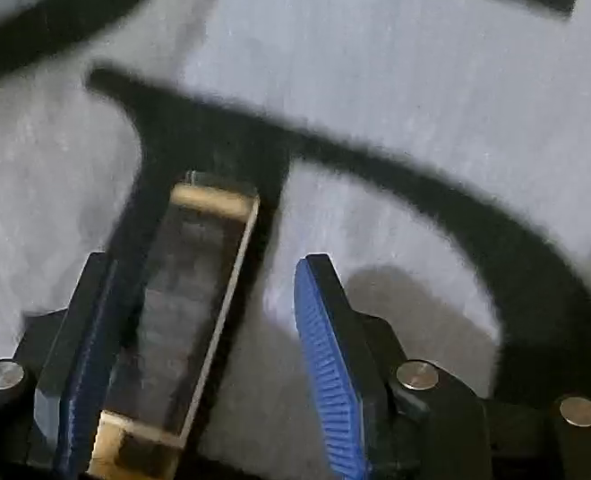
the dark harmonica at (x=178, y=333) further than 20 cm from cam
No.

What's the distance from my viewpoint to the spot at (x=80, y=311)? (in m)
Looks like 0.091 m.

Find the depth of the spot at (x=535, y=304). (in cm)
It's roughly 15.0 cm from the lens.

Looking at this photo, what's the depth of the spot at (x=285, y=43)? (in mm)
The camera is 179 mm from the spot at (x=285, y=43).

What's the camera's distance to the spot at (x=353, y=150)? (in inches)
The spot at (x=353, y=150) sits about 6.5 in away.

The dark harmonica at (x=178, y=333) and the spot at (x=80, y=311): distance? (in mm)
I'd say 39 mm.

